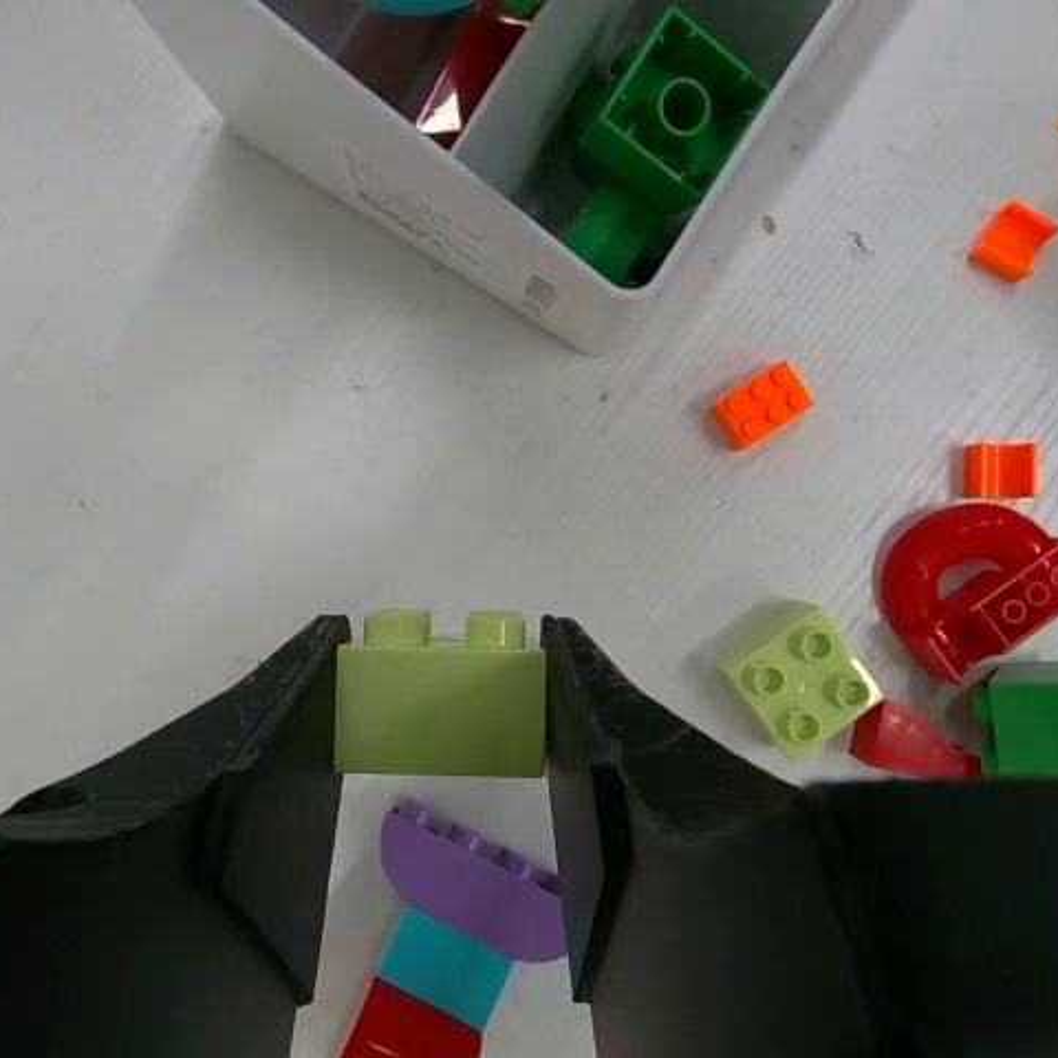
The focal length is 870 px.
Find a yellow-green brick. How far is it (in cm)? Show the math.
Location: (428, 706)
Edge pixels: (440, 640), (440, 774)
Size in pixels = 774 - 640 = 134 px
Real size ≈ 2.0 cm
Distance = focal length × real size / size in pixels = 870 × 2.0 / 134 = 13.0 cm
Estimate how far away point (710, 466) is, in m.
0.256
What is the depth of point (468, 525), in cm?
26.0
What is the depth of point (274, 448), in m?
0.263
